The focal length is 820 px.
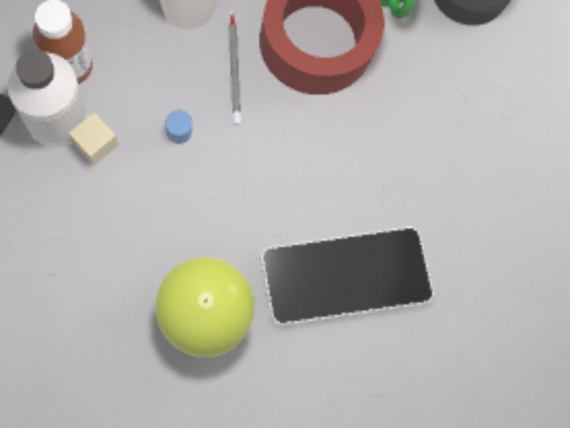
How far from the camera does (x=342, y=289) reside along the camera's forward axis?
745mm

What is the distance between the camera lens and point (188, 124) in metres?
0.744

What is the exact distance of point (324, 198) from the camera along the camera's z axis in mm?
771

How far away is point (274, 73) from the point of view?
2.577 feet
